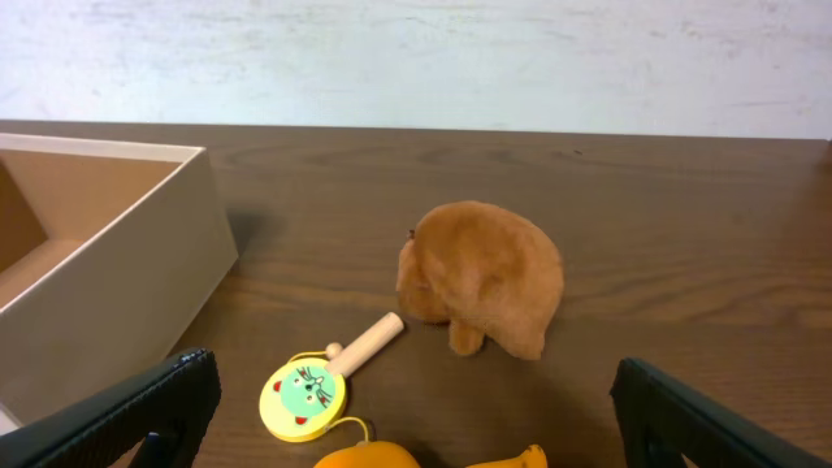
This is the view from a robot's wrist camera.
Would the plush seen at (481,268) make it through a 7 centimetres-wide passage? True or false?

False.

